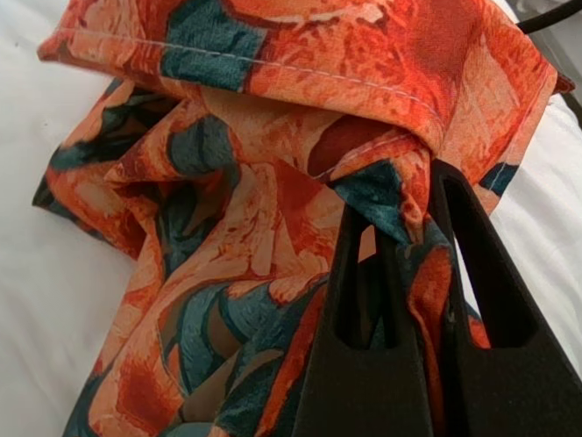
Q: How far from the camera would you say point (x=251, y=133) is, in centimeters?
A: About 13.2 cm from the camera.
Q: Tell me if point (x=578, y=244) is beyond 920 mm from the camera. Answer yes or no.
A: No.
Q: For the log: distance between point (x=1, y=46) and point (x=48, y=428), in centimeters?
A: Looks like 25.3 cm.
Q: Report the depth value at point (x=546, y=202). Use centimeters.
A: Its depth is about 50.6 cm.
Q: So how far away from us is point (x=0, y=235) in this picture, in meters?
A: Around 0.352 m.
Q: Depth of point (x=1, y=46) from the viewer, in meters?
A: Roughly 0.407 m from the viewpoint.
